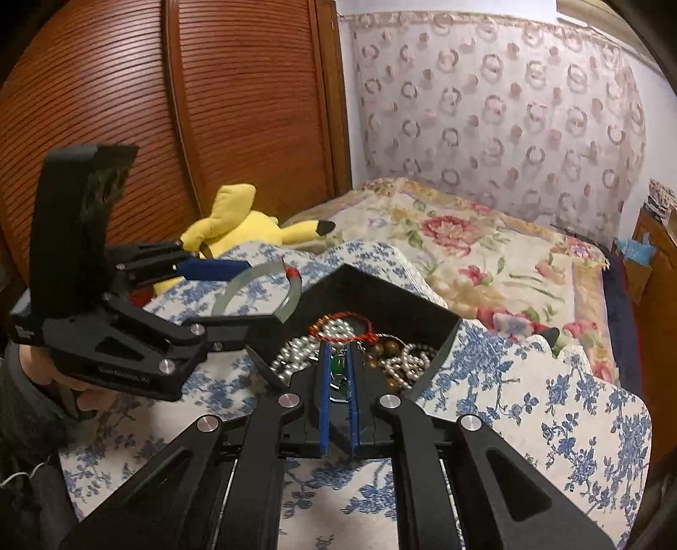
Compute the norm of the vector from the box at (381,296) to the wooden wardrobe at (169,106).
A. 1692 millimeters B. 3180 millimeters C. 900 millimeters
C
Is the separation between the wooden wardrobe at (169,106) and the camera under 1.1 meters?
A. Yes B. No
A
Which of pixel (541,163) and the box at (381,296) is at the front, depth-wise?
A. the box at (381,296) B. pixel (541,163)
A
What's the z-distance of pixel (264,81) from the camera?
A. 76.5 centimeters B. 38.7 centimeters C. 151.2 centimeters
A
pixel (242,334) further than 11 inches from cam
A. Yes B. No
B
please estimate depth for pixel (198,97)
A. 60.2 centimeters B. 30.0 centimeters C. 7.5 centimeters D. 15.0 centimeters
A
